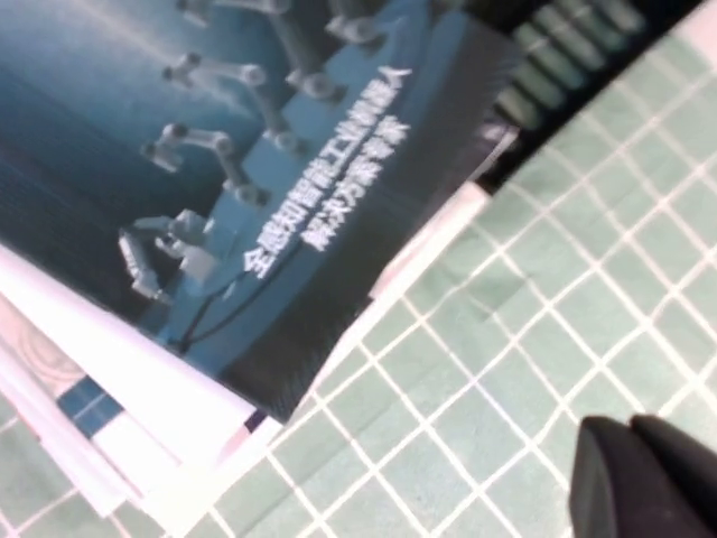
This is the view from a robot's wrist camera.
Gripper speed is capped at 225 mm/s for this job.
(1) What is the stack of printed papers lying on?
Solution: a green surface with a white grid
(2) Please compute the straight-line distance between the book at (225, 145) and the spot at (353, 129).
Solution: 5.8 centimeters
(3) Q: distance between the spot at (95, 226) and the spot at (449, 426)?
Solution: 22.8 centimeters
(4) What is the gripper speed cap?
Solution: 225 mm/s
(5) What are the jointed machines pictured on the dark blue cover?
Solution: robot arms
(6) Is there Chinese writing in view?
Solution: yes, in white characters
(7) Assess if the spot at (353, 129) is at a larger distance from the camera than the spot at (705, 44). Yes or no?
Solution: No
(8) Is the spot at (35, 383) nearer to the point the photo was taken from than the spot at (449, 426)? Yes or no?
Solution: Yes
